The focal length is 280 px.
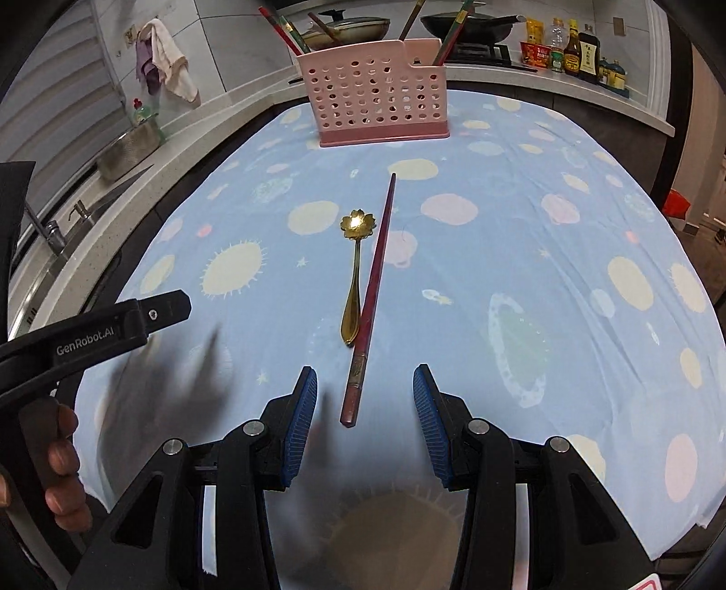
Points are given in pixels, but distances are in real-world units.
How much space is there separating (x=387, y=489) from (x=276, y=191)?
0.299 metres

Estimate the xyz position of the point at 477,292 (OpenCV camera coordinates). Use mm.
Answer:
(72, -8, 169)

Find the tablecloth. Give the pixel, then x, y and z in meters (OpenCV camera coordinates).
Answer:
(521,226), at (0.127, -0.064, 0.197)

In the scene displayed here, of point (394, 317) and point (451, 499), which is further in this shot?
point (394, 317)

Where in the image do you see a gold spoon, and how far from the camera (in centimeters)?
(356, 272), 19.6 centimeters

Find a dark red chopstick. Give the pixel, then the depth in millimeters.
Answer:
(372,290), 183 millimeters

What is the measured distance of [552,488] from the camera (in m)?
0.049

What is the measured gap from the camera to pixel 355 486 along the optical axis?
115mm

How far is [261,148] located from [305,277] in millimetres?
344

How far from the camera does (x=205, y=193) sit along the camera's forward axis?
0.333 m

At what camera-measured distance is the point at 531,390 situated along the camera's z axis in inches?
4.95

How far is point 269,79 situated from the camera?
2.511ft

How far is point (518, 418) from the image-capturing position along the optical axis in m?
0.119

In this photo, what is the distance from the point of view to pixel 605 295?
14.6cm

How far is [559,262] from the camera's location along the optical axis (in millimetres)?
170

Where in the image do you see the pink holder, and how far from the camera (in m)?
(376, 97), 0.285 m

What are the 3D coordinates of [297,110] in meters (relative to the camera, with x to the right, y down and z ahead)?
(-0.146, -0.426, 0.494)

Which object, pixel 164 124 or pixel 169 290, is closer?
pixel 169 290

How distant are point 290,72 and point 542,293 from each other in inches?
52.26

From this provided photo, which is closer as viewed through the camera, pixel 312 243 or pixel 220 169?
pixel 312 243

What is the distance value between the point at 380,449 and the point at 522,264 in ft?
0.501
